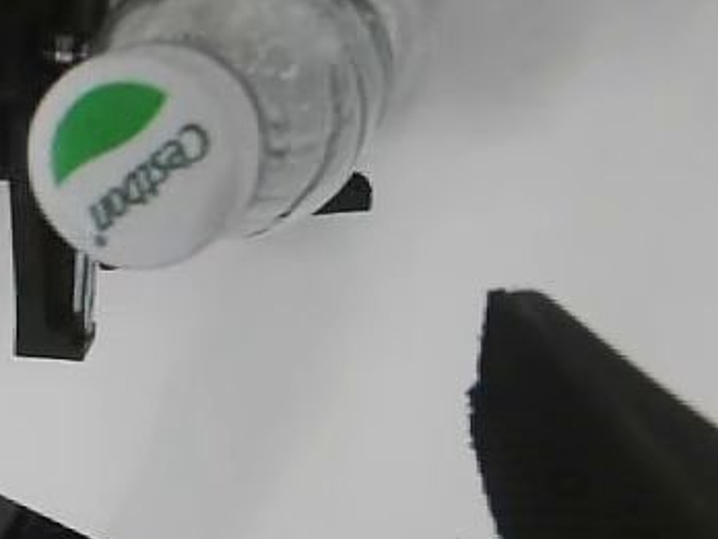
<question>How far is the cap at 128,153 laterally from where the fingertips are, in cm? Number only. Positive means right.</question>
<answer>-1.2</answer>
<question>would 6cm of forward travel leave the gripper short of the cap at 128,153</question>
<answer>No.</answer>
